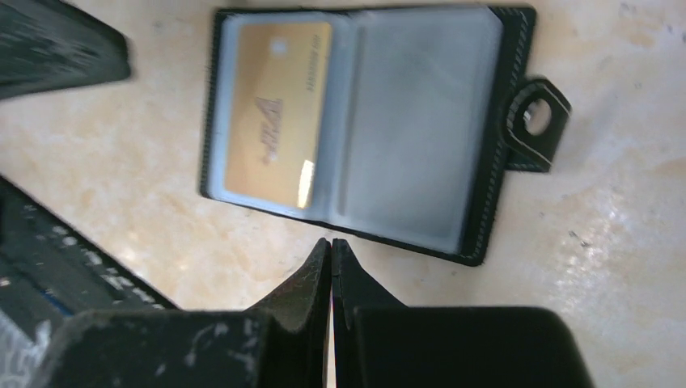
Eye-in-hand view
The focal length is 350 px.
the spot at (578, 214) vs the spot at (42, 102) closest = spot at (578, 214)
the spot at (349, 277) depth (from camera) (centimetres) = 10
the spot at (95, 267) to the spot at (578, 214) straight line (centimetres) = 31
camera proximity the spot at (95, 267) vs the spot at (549, 50) = spot at (549, 50)
direct distance the spot at (23, 23)–the spot at (549, 50) (centimetres) = 16
farther from lens, the spot at (23, 23) or the spot at (654, 213) = spot at (654, 213)
